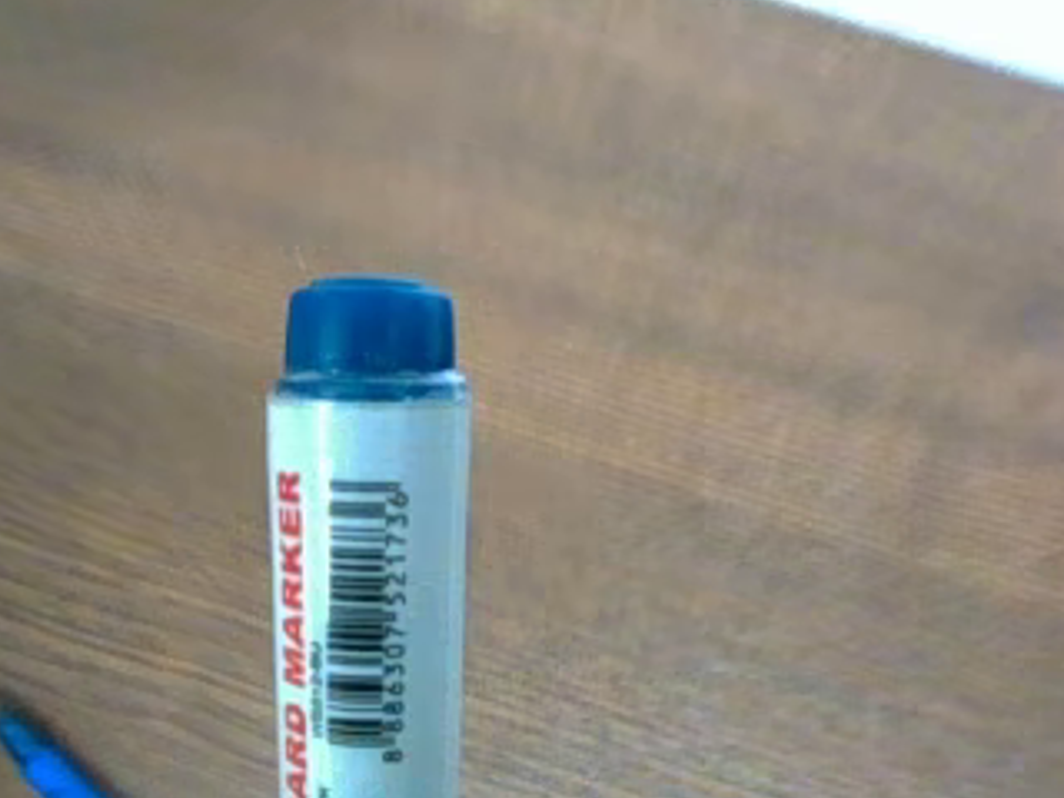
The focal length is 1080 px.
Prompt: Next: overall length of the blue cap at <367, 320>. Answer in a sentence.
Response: From one end to the other, the blue cap at <367, 320> is roughly 12 millimeters.

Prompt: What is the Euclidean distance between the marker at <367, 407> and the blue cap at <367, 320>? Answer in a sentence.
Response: Taking depth into account, the marker at <367, 407> and the blue cap at <367, 320> are 6 millimeters apart.

